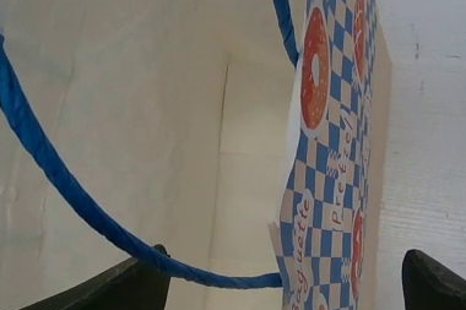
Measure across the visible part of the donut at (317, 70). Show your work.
Real span: about 4.5 cm
Edges: (312, 129), (319, 8)
Span in pixels = sqrt((319 - 312)^2 + (129 - 8)^2) = 121 px
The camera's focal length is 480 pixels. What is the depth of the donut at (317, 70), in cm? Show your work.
Depth = focal length * real span / span in pixels = 480 * 4.5 / 121 = 17.9 cm
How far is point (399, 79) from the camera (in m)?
0.427
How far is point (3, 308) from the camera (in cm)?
19.0
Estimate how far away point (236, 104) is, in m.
0.444
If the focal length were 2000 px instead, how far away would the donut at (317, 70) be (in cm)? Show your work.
Depth = focal length * real span / span in pixels = 2000 * 4.5 / 121 = 74.4 cm
